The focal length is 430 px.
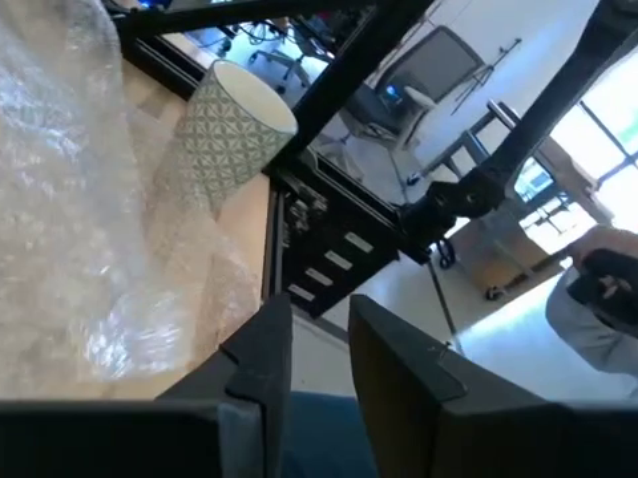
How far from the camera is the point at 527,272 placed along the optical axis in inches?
135.99

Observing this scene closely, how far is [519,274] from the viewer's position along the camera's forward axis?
135.50 inches

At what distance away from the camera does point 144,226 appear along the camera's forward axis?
12.46 inches

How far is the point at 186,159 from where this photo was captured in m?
0.339

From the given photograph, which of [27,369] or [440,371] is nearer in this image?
[440,371]

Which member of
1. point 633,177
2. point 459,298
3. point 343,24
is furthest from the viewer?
point 633,177

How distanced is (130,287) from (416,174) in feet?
12.092

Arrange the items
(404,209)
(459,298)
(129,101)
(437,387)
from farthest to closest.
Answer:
(459,298), (404,209), (129,101), (437,387)

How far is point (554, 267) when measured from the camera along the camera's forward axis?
3.408 m

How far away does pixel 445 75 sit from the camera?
8.824 feet

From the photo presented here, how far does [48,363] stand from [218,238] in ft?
0.591

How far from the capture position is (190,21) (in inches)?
17.27

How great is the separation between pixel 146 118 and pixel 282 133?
0.541 feet

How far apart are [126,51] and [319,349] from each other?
4.814 ft

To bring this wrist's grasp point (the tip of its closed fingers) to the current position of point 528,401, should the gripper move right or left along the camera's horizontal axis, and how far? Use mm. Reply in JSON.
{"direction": "right", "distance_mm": 28}

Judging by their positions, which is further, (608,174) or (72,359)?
(608,174)

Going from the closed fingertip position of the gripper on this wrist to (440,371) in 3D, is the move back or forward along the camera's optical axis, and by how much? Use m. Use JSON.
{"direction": "back", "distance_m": 0.042}

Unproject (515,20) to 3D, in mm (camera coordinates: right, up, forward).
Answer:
(1610, 1807, 3688)

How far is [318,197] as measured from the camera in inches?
23.12

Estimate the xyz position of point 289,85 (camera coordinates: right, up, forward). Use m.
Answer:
(-0.216, 1.079, 3.026)

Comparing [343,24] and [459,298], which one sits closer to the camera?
[343,24]

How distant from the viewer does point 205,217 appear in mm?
374

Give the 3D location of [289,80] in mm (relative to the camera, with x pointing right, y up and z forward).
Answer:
(-222, 1148, 3111)

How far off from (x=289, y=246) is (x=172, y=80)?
0.272 meters

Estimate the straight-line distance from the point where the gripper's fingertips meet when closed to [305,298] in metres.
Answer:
0.568

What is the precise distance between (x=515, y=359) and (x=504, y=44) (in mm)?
2588

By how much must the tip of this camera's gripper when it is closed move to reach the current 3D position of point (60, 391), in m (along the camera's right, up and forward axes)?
(-0.131, -0.057, 0.095)
